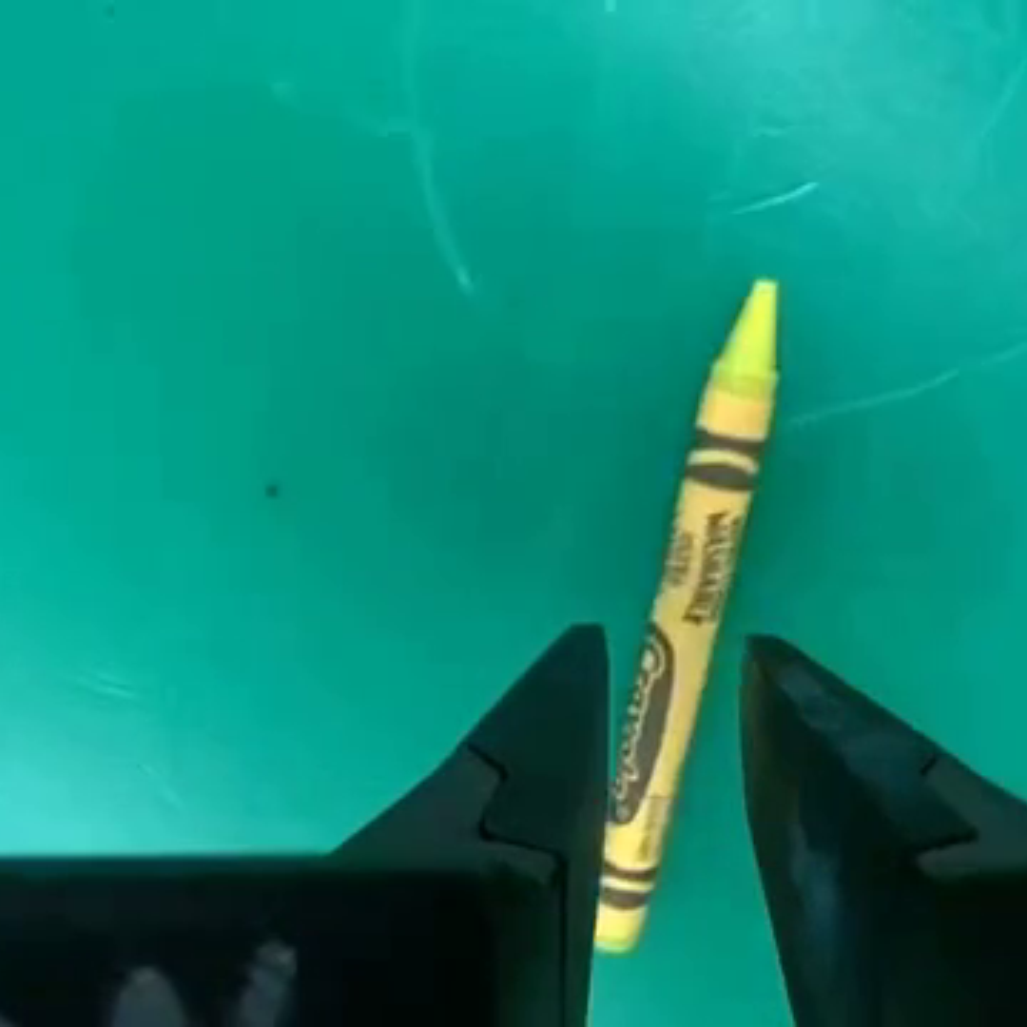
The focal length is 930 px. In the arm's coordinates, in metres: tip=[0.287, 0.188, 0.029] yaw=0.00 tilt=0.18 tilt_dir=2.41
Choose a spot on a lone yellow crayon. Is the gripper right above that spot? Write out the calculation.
Lone yellow crayon: pixel (691, 574)
Where the gripper would land: (663, 651)
Offset right in the picture ≈ 0.004 m
Offset up in the picture ≈ 0.010 m
Picture right, in the arm's axes = (cos(yaw), sin(yaw)) = (cos(0.00), sin(0.00)) = (1.000, 0.000)
Picture up, in the arm's axes = (-sin(yaw), cos(yaw)) = (0.000, 1.000)
Move = offset right * picture right + offset up * picture up = 0.004 * (1.000, 0.000) + 0.010 * (0.000, 1.000) = (0.004, 0.010) m
Target = tip + move = (0.287, 0.188) + (0.004, 0.010) = (0.291, 0.198) m
Distance to move = sqrt(0.004^2 + 0.010^2) = 0.011 m
Lined up (within 0.02 m)? 0.011 < 0.02, so yes
